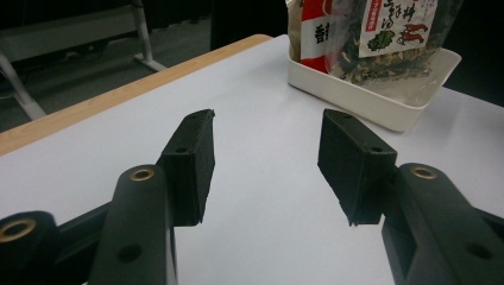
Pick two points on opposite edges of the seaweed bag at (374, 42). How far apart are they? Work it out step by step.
True size ≈ 16.3 cm
Endpoints: (329, 42), (442, 42)
Apparent size = 442 − 329 = 113 px
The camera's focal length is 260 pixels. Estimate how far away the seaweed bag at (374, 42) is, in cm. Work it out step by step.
Distance from the camera = focal length × true size ÷ apparent size = 260 × 16.3 ÷ 113 = 37.5 cm
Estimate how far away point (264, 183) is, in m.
0.296
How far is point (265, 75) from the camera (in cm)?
48.9
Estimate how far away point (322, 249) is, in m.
0.242
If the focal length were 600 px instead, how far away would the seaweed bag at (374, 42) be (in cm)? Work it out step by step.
Distance from the camera = focal length × true size ÷ apparent size = 600 × 16.3 ÷ 113 = 86.5 cm
